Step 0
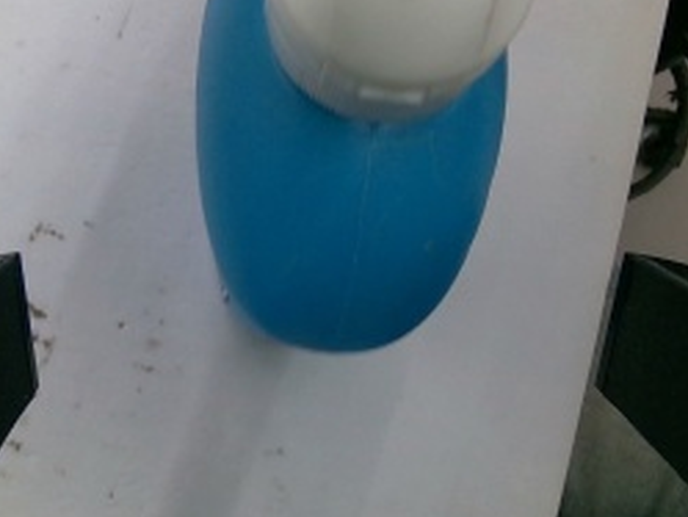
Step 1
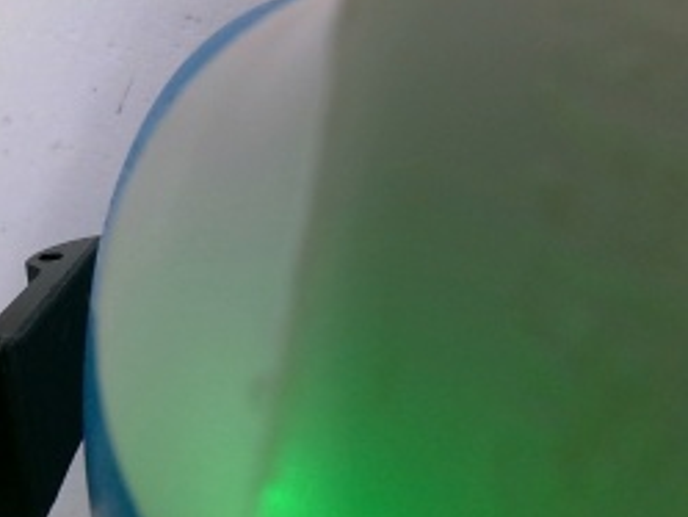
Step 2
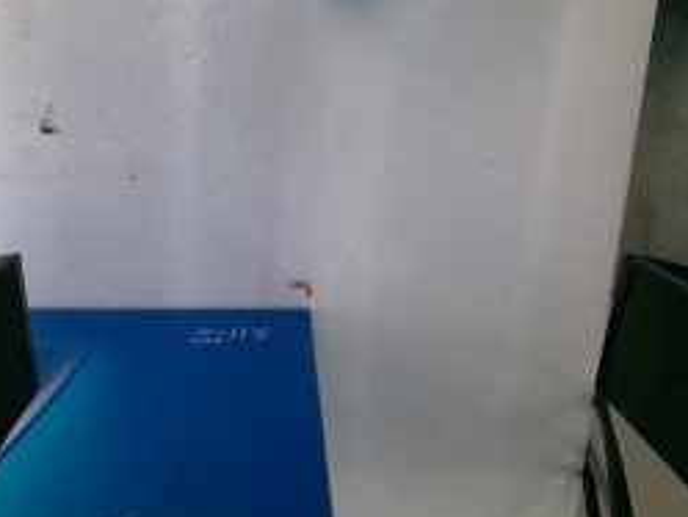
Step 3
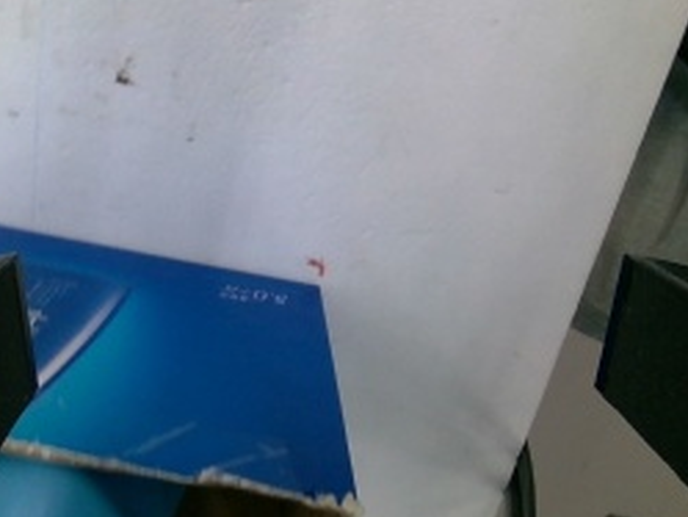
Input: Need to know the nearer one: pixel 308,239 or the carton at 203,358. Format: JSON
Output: {"answer": "carton at 203,358"}
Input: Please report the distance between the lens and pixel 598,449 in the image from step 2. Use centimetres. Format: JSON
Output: {"answer_cm": 32.2}
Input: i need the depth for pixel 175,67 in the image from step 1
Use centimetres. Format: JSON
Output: {"answer_cm": 22.1}
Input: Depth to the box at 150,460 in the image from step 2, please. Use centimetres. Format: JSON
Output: {"answer_cm": 17.1}
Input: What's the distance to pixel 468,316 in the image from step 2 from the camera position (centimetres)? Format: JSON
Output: {"answer_cm": 29.4}
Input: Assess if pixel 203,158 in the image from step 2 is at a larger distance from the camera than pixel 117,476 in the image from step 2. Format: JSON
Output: {"answer": true}
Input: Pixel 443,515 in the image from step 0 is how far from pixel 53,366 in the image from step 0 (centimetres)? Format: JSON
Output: {"answer_cm": 17.3}
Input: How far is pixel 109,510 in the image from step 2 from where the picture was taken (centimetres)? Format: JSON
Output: {"answer_cm": 15.0}
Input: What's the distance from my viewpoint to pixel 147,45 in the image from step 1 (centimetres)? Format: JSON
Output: {"answer_cm": 22.2}
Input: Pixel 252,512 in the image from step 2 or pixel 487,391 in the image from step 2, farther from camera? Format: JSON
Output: {"answer": "pixel 487,391 in the image from step 2"}
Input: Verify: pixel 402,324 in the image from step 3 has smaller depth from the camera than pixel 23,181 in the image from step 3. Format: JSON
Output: {"answer": false}
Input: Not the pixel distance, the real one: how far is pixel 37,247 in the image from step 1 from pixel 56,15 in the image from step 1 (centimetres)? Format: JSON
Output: {"answer_cm": 9.2}
